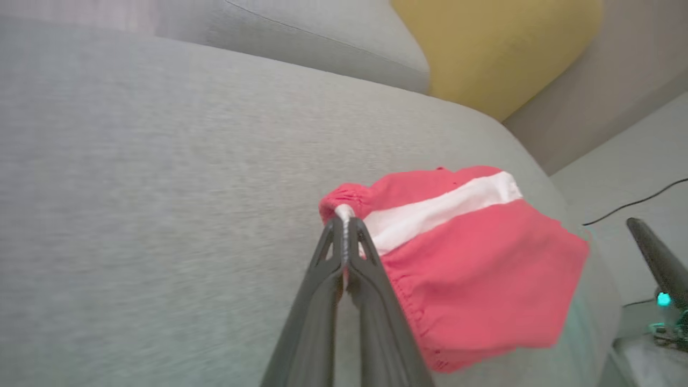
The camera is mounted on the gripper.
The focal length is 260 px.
farther item, pixel (156, 250) vs pixel (609, 41) - Pixel (609, 41).
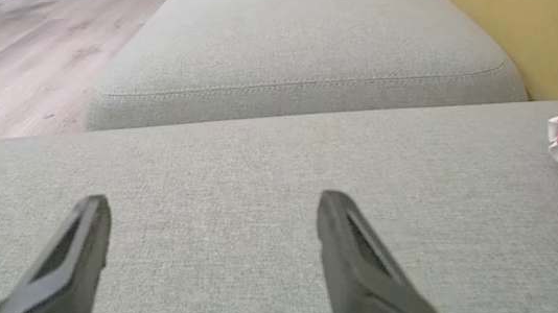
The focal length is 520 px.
farther item, pixel (455, 261) vs pixel (539, 71) - Pixel (539, 71).
